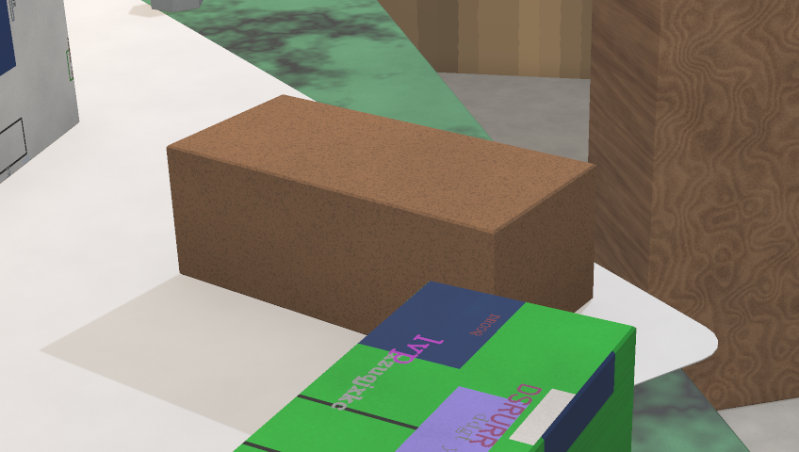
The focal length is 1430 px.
Say the depth of the box @ <376, 213>.
A: 284 mm
B: 508 mm
C: 159 mm

B

Determine the length of the box @ <376, 213>.
A: 171 mm
B: 82 mm

A

